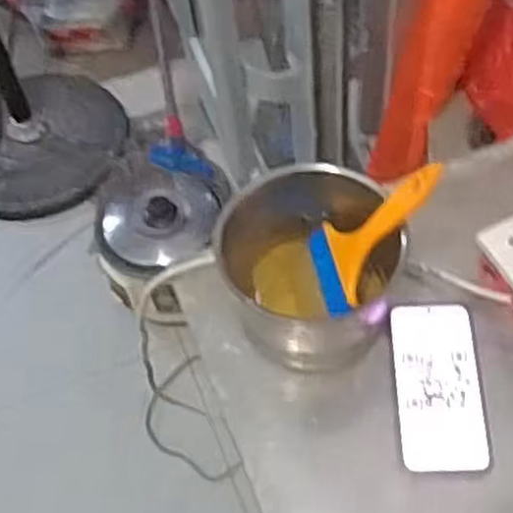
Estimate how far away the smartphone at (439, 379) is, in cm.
67.4
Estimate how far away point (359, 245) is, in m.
0.642
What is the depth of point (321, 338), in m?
0.590
